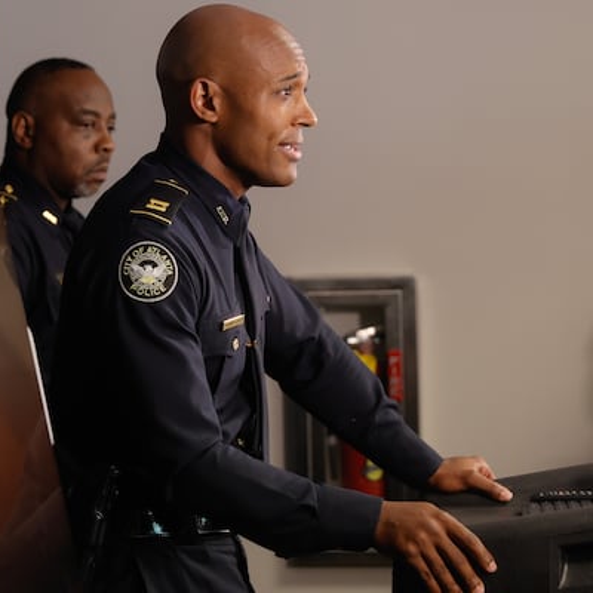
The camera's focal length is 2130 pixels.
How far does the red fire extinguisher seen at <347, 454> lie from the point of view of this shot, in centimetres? about 450.2 centimetres
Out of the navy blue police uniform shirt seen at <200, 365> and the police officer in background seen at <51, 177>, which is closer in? the navy blue police uniform shirt
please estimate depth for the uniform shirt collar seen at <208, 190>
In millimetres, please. about 2835 millimetres
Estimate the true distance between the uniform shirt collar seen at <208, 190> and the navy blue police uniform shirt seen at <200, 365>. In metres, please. about 0.290 metres
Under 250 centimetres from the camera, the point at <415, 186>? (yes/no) no
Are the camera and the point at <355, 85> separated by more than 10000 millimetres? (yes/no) no
